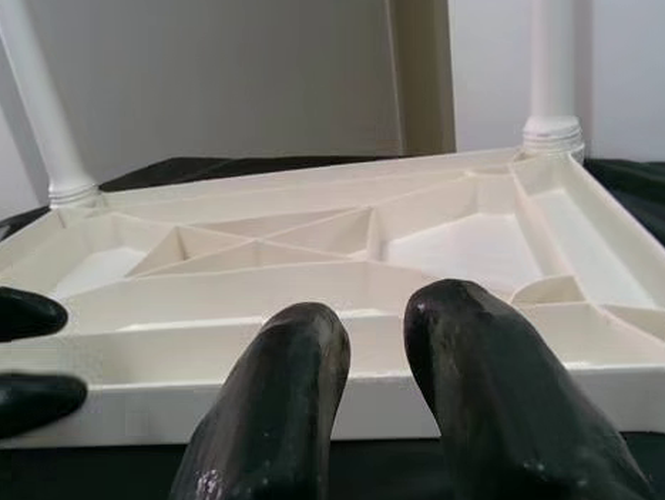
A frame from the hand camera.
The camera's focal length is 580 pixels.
Q1. Camera-to-point (325, 322) range? Measure in mm.
A1. 86 millimetres from the camera.

Q2. How far does the camera sit from point (93, 220)? Measure in mm.
A2. That's 494 millimetres.

Q3. Let me know the depth of point (486, 335). Measure in mm.
A3. Estimated at 74 millimetres.

Q4. From where this photo was taken, how far away is point (454, 378)? Measure in mm.
A4. 74 millimetres or so.

